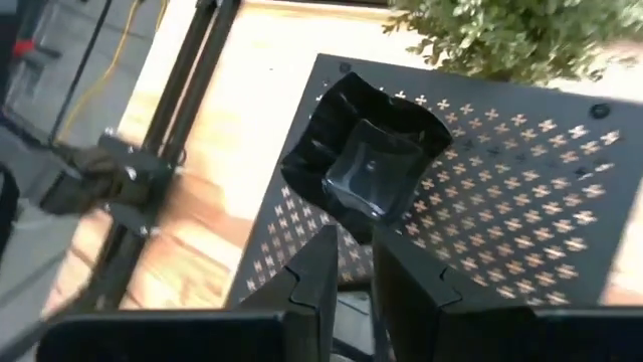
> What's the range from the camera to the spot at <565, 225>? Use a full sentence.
The distance between the camera and the spot at <565, 225> comes out to 18.5 centimeters.
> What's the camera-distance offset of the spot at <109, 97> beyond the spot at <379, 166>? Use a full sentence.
Depth-wise, the spot at <109, 97> exceeds the spot at <379, 166> by 184.3 centimeters.
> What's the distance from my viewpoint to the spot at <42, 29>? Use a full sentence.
The camera is separated from the spot at <42, 29> by 263.7 centimeters.
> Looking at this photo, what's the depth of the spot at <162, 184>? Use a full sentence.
The spot at <162, 184> appears at a camera distance of 52.2 centimeters.
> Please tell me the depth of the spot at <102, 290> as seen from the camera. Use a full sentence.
The estimated depth of the spot at <102, 290> from the camera is 49.6 centimeters.
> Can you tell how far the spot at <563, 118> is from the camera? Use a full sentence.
The scene depth at the spot at <563, 118> is 19.4 centimeters.
